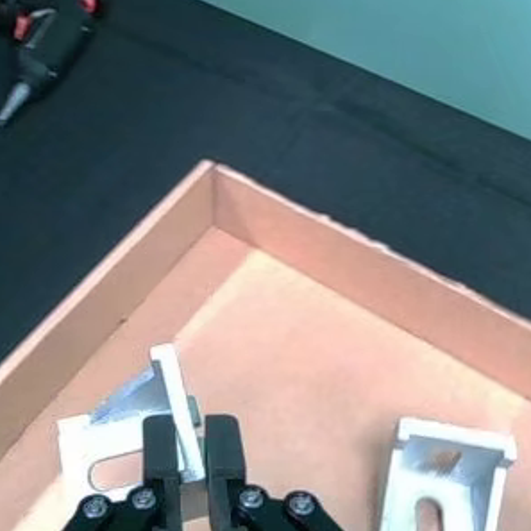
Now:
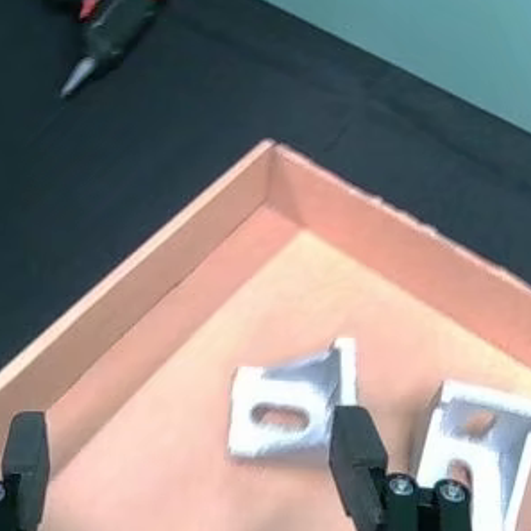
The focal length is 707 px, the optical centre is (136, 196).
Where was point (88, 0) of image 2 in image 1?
[21, 21]
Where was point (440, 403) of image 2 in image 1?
[398, 441]
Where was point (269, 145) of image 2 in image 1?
[208, 166]
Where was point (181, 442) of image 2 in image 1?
hidden
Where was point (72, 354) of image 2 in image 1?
[7, 414]
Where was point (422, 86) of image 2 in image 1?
[376, 83]
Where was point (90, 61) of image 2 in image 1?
[24, 86]
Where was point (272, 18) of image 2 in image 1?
[217, 22]
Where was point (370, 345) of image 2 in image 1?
[330, 373]
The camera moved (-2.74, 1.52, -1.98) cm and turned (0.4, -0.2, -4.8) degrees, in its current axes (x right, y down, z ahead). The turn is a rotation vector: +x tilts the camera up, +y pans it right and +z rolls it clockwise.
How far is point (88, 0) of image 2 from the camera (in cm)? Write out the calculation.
Match in image 1: (21, 21)
Lens distortion: small
Without the rotation = (21, 21) rotated by (-0.4, 0.2, 4.8) degrees = (39, 17)
Shift in x = 39 - 88 = -49 px
Pixels from centre = 39 - 136 = -97 px
Depth = (focal length * move right - pixels from centre * move ahead) / shift = (707 * (-2.74) - (-97) * (-1.98)) / (-49) = (-1937.18 - 192.06) / (-49) = -2129.24 / (-49) = 43.5 cm
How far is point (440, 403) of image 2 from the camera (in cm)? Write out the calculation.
Match in image 1: (398, 441)
Lens distortion: small
Without the rotation = (398, 441) rotated by (-0.4, 0.2, 4.8) degrees = (380, 468)
Shift in y = 468 - 403 = 65 px
Pixels from centre = 468 - 196 = 272 px
Depth = (focal length * move down - pixels from centre * move ahead) / shift = (707 * 1.52 - 272 * (-1.98)) / 65 = (1074.64 - (-538.56)) / 65 = 1613.2 / 65 = 24.8 cm
